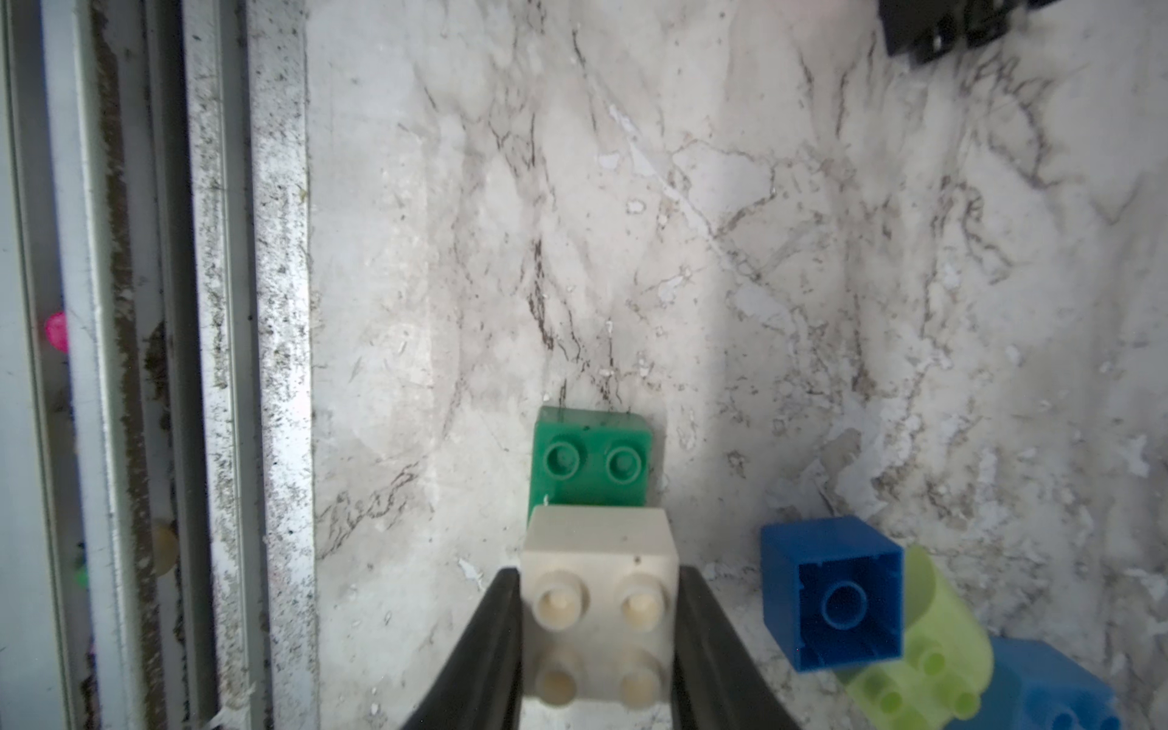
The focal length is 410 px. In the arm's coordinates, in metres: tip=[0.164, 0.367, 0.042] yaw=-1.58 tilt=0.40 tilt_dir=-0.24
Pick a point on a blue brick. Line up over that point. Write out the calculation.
Blue brick: at (831, 590)
Spot straight below the gripper: (589, 595)
Error right in the picture ~ 0.069 m
Error up in the picture ~ -0.010 m
Picture right, in the arm's axes = (cos(yaw), sin(yaw)) = (cos(-1.58), sin(-1.58)) = (-0.009, -1.000)
Picture up, in the arm's axes = (-sin(yaw), cos(yaw)) = (1.000, -0.009)
Move = error right * picture right + error up * picture up = 0.069 * (-0.009, -1.000) + (-0.010) * (1.000, -0.009) = (-0.011, -0.069) m
Goal = tip + move = (0.164, 0.367) + (-0.011, -0.069) = (0.153, 0.298) m
Distance to move = sqrt((-0.011)**2 + (-0.069)**2) = 0.070 m
Lined up already (within 0.02 m)? 0.070 >= 0.02, so no
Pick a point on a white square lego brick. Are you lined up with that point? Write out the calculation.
White square lego brick: at (600, 622)
Spot straight below the gripper: (589, 595)
Error right in the picture ~ 0.001 m
Error up in the picture ~ 0.003 m
Picture right, in the arm's axes = (cos(yaw), sin(yaw)) = (cos(-1.58), sin(-1.58)) = (-0.009, -1.000)
Picture up, in the arm's axes = (-sin(yaw), cos(yaw)) = (1.000, -0.009)
Move = error right * picture right + error up * picture up = 0.001 * (-0.009, -1.000) + 0.003 * (1.000, -0.009) = (0.003, -0.001) m
Goal = tip + move = (0.164, 0.367) + (0.003, -0.001) = (0.167, 0.366) m
Distance to move = sqrt(0.003**2 + (-0.001)**2) = 0.003 m
Lined up (within 0.02 m)? 0.003 < 0.02, so yes
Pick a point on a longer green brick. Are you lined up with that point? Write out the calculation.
Longer green brick: at (590, 461)
Spot straight below the gripper: (589, 595)
Error right in the picture ~ 0.002 m
Error up in the picture ~ 0.024 m
Picture right, in the arm's axes = (cos(yaw), sin(yaw)) = (cos(-1.58), sin(-1.58)) = (-0.009, -1.000)
Picture up, in the arm's axes = (-sin(yaw), cos(yaw)) = (1.000, -0.009)
Move = error right * picture right + error up * picture up = 0.002 * (-0.009, -1.000) + 0.024 * (1.000, -0.009) = (0.024, -0.002) m
Goal = tip + move = (0.164, 0.367) + (0.024, -0.002) = (0.188, 0.365) m
Distance to move = sqrt(0.024**2 + (-0.002)**2) = 0.024 m
Lined up (within 0.02 m)? 0.024 >= 0.02, so no
